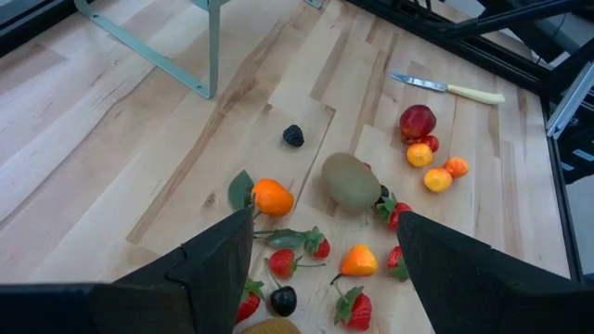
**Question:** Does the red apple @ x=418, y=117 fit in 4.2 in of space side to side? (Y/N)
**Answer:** Y

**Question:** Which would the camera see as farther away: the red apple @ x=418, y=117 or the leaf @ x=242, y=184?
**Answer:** the red apple

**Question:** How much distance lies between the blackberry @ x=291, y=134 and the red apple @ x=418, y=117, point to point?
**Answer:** around 7.0 in

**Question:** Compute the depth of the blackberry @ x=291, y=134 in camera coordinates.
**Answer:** around 14.1 in

